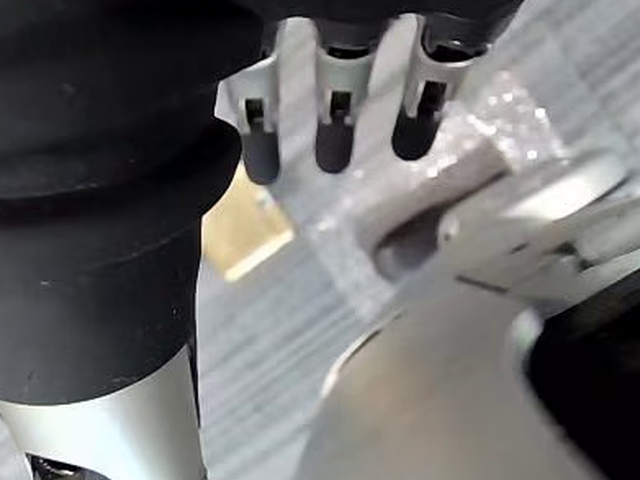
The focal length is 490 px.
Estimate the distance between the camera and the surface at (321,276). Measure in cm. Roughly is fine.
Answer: 61
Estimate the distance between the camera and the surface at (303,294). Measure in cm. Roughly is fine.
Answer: 61
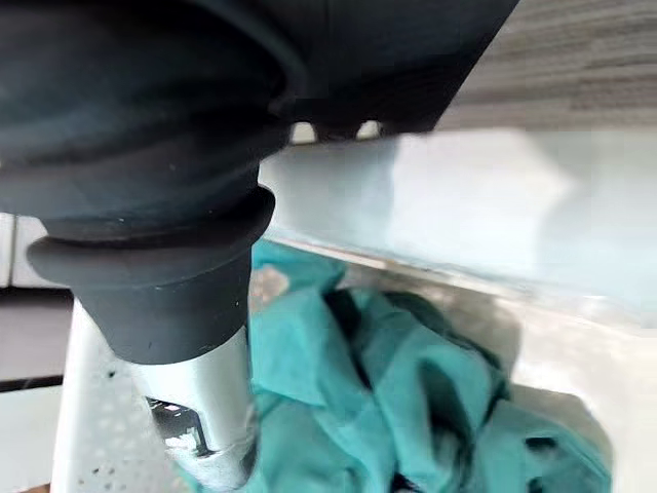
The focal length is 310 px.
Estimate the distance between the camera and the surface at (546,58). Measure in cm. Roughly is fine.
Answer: 52
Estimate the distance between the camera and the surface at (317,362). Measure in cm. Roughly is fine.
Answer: 13
